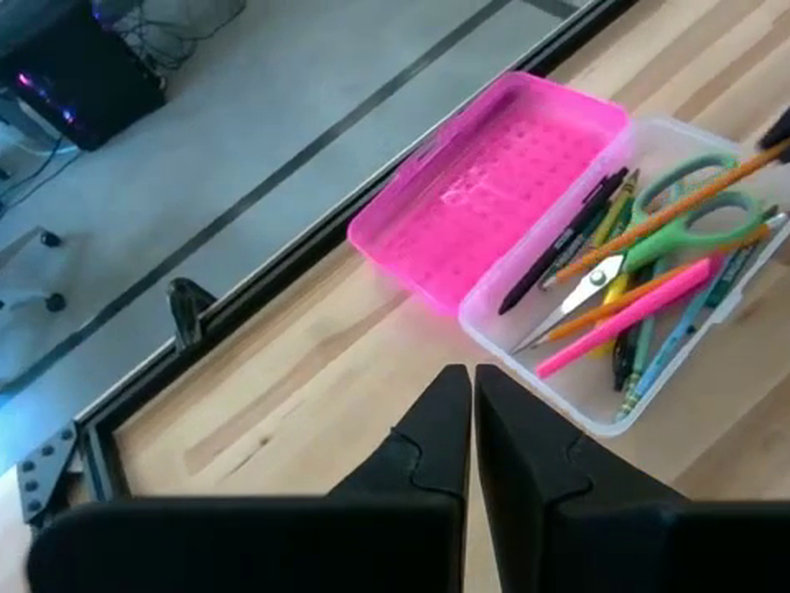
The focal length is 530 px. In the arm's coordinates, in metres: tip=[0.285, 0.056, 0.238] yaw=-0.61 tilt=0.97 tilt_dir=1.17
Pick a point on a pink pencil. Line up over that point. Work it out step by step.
Pink pencil: at (705, 269)
Spot straight below the gripper: (568, 560)
Error right in the picture: about 0.109 m
Error up in the picture: about 0.157 m
Picture right, in the arm's axes = (cos(yaw), sin(yaw)) = (cos(-0.61), sin(-0.61)) = (0.820, -0.573)
Picture up, in the arm's axes = (-sin(yaw), cos(yaw)) = (0.573, 0.820)
Move = error right * picture right + error up * picture up = 0.109 * (0.820, -0.573) + 0.157 * (0.573, 0.820) = (0.179, 0.066) m
Target = tip + move = (0.285, 0.056) + (0.179, 0.066) = (0.464, 0.122) m
Length of the move = sqrt(0.179^2 + 0.066^2) = 0.191 m
Already lined up (within 0.02 m)? 0.191 >= 0.02, so no
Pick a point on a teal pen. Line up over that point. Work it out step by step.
Teal pen: at (685, 326)
Spot straight below the gripper: (568, 560)
Error right in the picture: about 0.091 m
Error up in the picture: about 0.126 m
Picture right, in the arm's axes = (cos(yaw), sin(yaw)) = (cos(-0.61), sin(-0.61)) = (0.820, -0.573)
Picture up, in the arm's axes = (-sin(yaw), cos(yaw)) = (0.573, 0.820)
Move = error right * picture right + error up * picture up = 0.091 * (0.820, -0.573) + 0.126 * (0.573, 0.820) = (0.147, 0.051) m
Target = tip + move = (0.285, 0.056) + (0.147, 0.051) = (0.432, 0.107) m
Length of the move = sqrt(0.147^2 + 0.051^2) = 0.156 m
Already lined up (within 0.02 m)? 0.156 >= 0.02, so no
